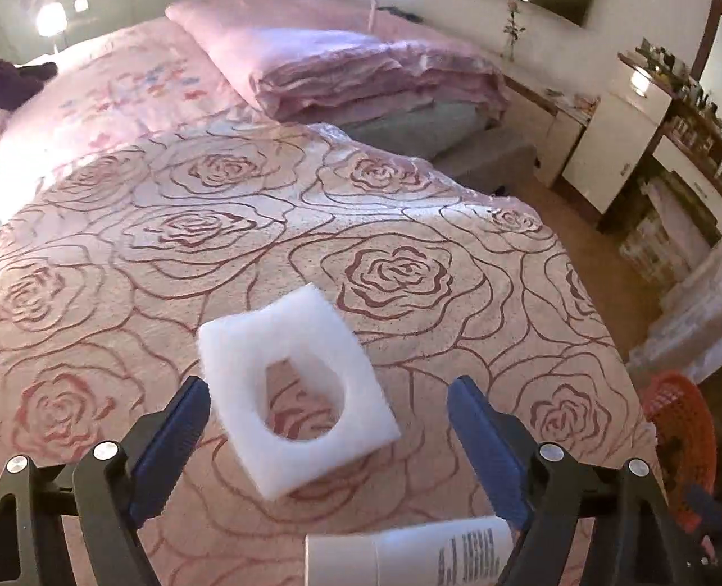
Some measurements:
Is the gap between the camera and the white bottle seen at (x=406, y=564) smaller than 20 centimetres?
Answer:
yes
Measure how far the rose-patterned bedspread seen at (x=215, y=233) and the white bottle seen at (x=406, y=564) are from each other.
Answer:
Roughly 22.9 centimetres in a straight line.
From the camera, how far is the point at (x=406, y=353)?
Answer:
Its depth is about 19.9 centimetres.
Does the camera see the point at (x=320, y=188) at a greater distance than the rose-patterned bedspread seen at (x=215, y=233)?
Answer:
yes
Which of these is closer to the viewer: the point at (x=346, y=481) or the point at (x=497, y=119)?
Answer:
The point at (x=346, y=481) is in front.
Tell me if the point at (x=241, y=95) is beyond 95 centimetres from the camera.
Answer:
no
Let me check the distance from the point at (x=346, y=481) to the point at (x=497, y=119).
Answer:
126.2 centimetres
